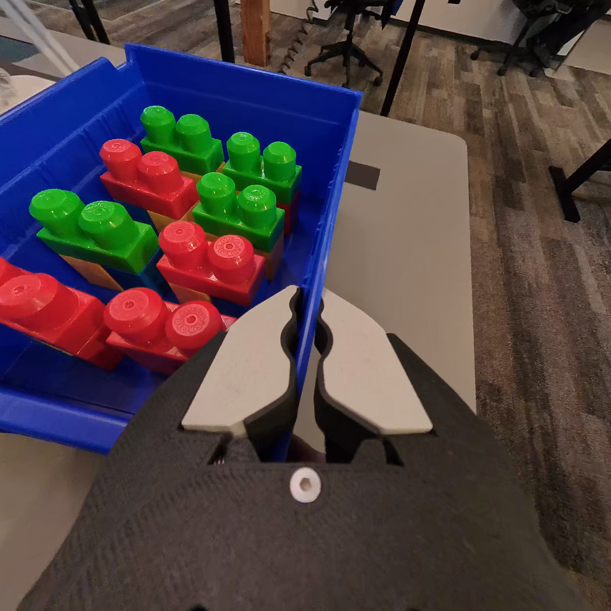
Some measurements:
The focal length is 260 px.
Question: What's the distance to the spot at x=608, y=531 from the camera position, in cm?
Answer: 80.7cm

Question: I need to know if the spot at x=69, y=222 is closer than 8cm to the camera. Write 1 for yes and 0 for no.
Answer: 0

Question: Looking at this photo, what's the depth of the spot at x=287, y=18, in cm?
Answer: 286.3cm

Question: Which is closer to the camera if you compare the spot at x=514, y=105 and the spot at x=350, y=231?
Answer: the spot at x=350, y=231

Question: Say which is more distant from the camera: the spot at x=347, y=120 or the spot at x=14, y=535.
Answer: the spot at x=347, y=120

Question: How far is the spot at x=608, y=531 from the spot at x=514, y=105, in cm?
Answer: 310.1cm

